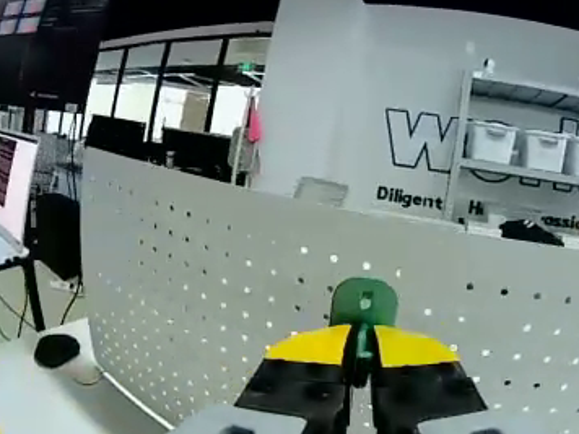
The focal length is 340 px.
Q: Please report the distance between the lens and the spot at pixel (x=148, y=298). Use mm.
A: 379 mm
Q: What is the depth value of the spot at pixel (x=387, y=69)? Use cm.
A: 250.9 cm
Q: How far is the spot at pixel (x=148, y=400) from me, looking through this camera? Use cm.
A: 42.7 cm
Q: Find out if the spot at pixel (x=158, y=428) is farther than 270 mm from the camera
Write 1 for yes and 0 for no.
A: 1
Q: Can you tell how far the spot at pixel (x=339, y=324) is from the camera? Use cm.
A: 12.2 cm
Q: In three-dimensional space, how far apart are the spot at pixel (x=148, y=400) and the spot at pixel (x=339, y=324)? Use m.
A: 0.450 m
